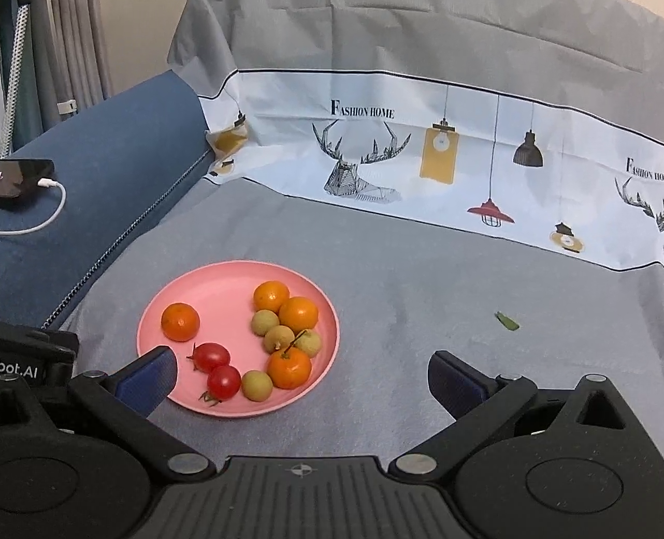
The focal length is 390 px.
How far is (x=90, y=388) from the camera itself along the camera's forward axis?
0.08 metres

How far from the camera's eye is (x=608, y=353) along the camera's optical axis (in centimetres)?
38.0

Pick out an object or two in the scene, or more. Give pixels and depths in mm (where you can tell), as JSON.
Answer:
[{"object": "white charging cable", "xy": [63, 198]}, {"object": "blue padded fabric cushion", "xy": [99, 183], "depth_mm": 393}, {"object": "grey tablecloth", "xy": [436, 307], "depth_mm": 439}, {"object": "small green scrap", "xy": [507, 322], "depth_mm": 420}, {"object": "lone orange tangerine", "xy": [180, 322], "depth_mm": 357}, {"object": "round pink plastic plate", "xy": [224, 287], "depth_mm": 427}]

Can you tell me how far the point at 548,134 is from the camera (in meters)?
0.60

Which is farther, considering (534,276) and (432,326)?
(534,276)

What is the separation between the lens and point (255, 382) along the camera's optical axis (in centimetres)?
32.4

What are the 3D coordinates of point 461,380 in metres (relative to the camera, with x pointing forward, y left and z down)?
(0.110, -0.040, 0.034)

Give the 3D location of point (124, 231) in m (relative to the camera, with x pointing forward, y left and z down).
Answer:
(0.451, 0.269, -0.048)

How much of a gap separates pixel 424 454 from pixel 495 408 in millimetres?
24

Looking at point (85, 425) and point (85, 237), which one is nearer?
point (85, 425)

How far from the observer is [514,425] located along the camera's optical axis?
0.07 metres

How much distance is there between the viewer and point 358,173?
650 mm

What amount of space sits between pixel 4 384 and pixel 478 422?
0.359 ft

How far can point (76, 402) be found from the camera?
0.233 feet

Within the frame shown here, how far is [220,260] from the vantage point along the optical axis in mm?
474

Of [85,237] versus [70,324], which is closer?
[70,324]

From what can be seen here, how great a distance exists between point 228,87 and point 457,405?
2.184ft

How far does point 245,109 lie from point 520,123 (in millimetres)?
509
